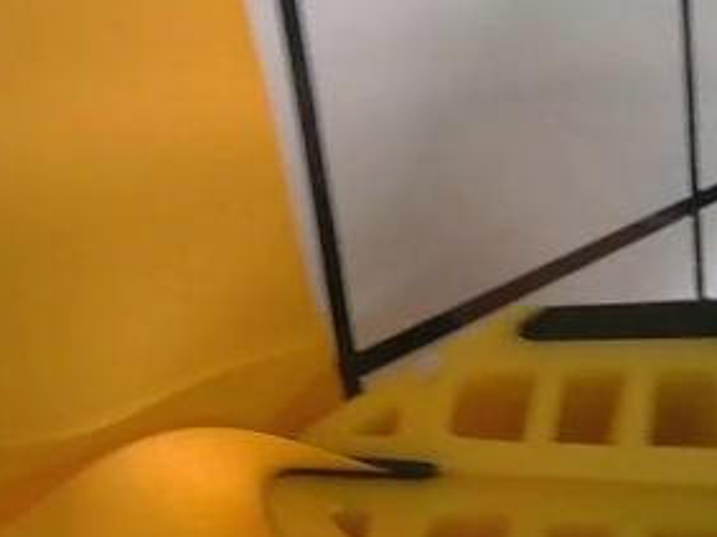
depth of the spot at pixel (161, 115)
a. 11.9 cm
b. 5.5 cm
a
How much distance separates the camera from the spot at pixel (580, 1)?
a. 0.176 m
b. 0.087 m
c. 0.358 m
a
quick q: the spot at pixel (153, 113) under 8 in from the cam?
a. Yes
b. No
a
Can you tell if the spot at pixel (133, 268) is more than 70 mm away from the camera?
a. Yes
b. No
a
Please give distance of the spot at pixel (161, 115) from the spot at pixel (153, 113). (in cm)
0.1 cm.
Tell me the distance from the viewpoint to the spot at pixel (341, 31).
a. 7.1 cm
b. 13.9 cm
b
